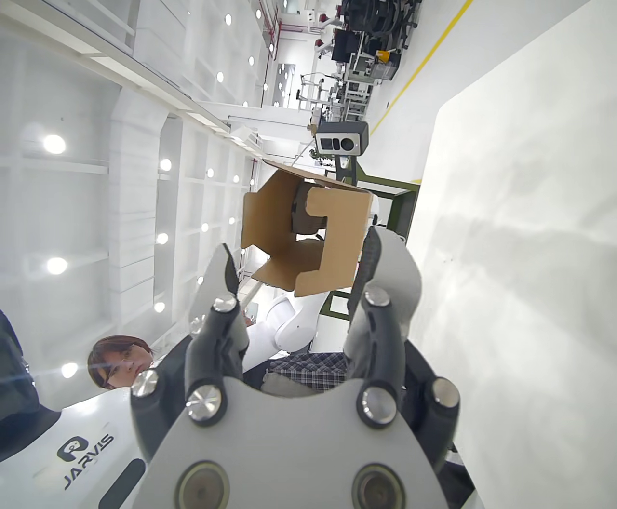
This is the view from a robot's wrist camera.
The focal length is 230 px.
Depth of pixel (65, 410) from the viewer in cm?
32.9

Which is the more faraway one, pixel (78, 453) or pixel (105, 245)?
pixel (105, 245)

what is distance of pixel (234, 80) to the camera
Answer in cm.
571.0

distance camera pixel (402, 70)
Answer in cm.
337.8

What is the depth value of pixel (396, 259) in cm?
9.6

Guess how far pixel (308, 370) is from the lens. Answer in cm.
77.4

